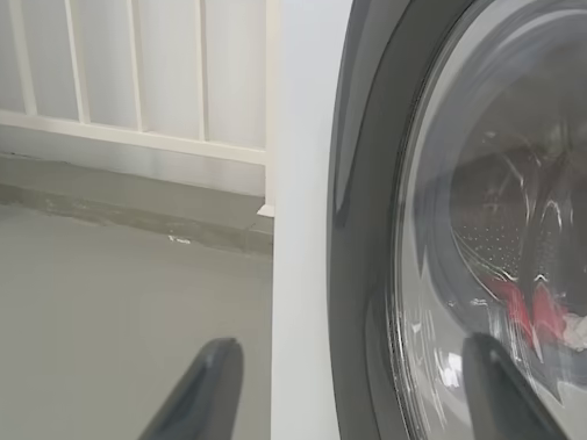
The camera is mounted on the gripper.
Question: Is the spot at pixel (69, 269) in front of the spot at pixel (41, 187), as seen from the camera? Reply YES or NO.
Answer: YES

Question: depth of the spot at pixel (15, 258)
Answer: 142 cm

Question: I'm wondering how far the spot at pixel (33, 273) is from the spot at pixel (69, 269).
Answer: 8 cm

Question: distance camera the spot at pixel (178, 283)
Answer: 130 cm

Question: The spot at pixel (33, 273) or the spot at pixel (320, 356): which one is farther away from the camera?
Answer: the spot at pixel (33, 273)

